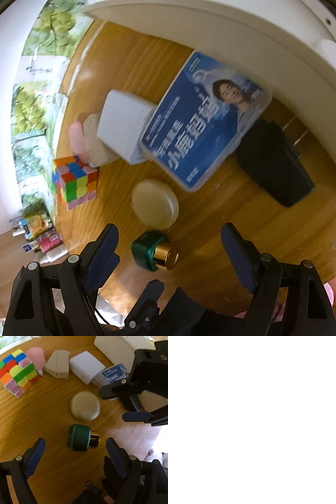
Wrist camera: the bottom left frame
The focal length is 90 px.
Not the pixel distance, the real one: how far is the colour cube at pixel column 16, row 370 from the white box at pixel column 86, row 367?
11.8 cm.
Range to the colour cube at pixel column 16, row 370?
10.0 cm.
